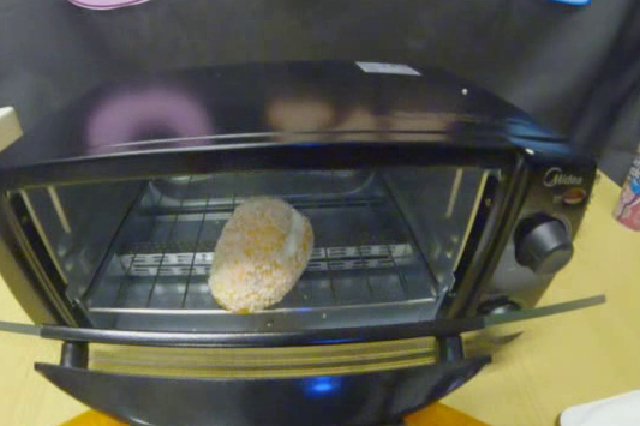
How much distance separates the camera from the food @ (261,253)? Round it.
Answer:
22 centimeters
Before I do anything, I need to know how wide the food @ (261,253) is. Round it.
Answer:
5 centimeters
